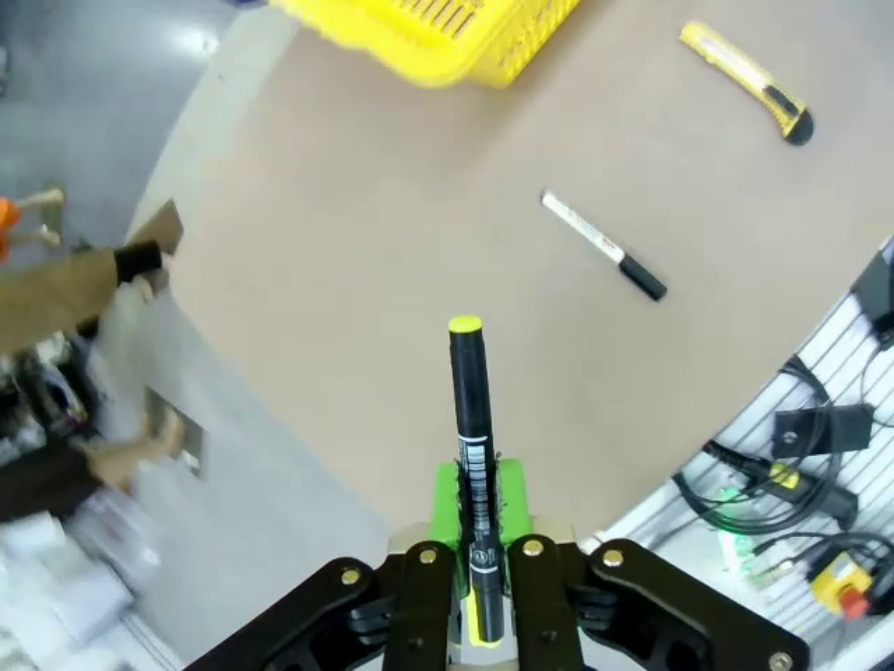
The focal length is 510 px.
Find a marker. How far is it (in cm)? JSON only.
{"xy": [634, 271], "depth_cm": 41.6}
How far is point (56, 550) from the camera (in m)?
2.54
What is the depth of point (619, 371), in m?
0.45
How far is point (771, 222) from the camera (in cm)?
37.1
